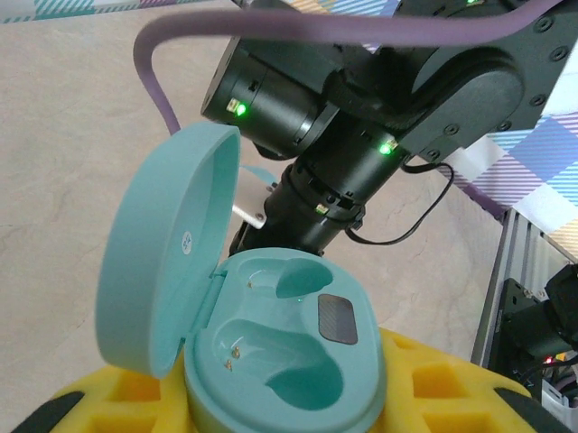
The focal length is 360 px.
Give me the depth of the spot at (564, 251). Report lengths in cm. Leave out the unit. 68.5
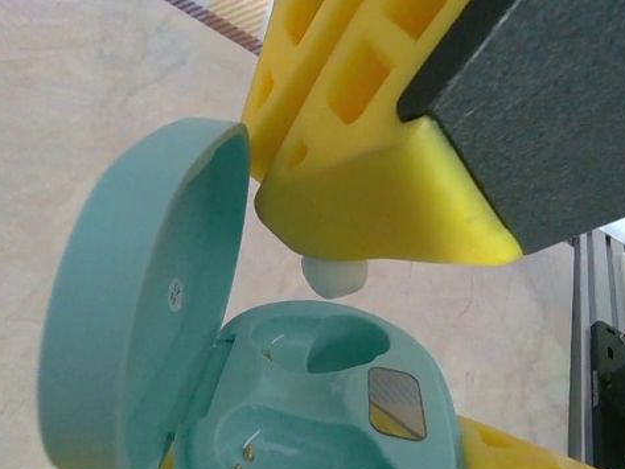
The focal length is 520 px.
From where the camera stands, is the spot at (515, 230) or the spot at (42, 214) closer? spot at (515, 230)
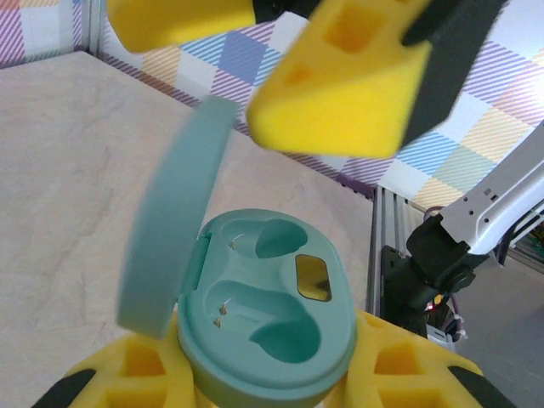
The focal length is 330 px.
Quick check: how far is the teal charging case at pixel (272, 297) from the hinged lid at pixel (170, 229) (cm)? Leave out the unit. 3.1
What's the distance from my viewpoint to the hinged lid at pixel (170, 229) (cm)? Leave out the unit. 5.5
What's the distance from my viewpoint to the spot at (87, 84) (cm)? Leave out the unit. 63.1
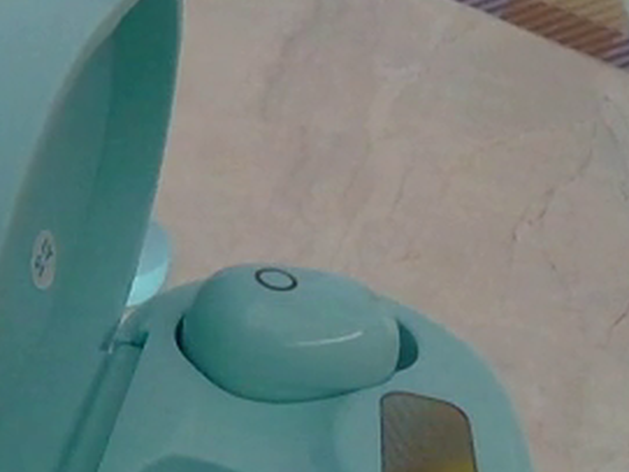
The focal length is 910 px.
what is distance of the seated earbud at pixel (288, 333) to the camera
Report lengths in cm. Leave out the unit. 8.4
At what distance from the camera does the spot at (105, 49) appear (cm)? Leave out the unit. 8.2
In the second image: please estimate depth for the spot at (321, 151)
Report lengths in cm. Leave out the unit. 7.1
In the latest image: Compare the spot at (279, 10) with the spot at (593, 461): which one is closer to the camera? spot at (593, 461)
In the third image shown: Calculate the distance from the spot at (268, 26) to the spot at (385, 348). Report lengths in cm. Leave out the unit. 70.9
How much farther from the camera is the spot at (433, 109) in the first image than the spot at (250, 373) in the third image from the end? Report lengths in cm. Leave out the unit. 8.1
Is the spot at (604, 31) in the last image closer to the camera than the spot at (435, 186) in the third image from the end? no
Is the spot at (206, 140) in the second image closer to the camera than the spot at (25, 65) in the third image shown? yes
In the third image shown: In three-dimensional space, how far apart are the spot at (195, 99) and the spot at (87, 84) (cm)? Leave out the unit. 23.6
